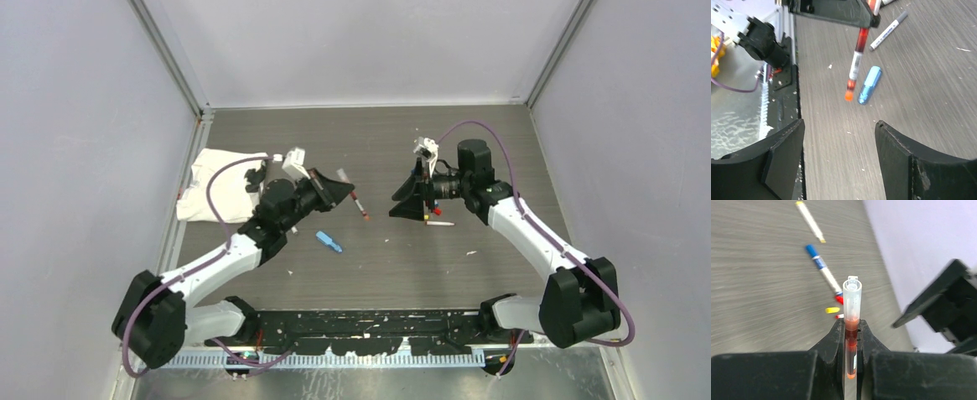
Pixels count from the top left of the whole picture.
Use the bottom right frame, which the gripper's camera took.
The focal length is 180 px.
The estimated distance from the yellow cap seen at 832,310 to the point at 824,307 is 2.1 centimetres.
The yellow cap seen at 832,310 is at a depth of 42.5 centimetres.
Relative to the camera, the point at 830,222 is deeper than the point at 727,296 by 25.7 centimetres.
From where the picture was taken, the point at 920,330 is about 74.0 centimetres away.
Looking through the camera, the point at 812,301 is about 39.8 centimetres away.
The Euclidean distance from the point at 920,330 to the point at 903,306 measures 12.3 centimetres.
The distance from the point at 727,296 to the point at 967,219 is 72.0 centimetres.
